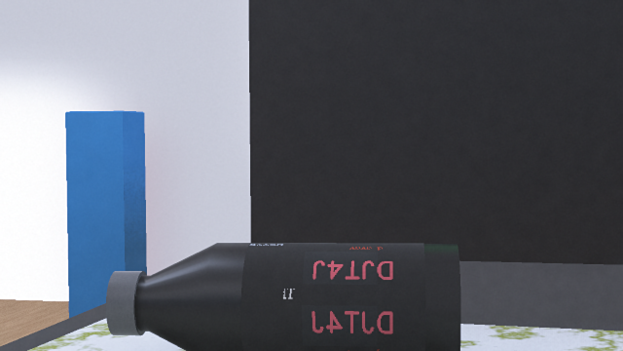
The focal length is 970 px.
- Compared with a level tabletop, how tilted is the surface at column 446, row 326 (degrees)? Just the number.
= 83
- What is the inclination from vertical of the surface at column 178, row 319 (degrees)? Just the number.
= 7
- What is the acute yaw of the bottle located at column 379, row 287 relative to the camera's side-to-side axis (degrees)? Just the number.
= 5
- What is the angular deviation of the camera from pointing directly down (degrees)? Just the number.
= 87
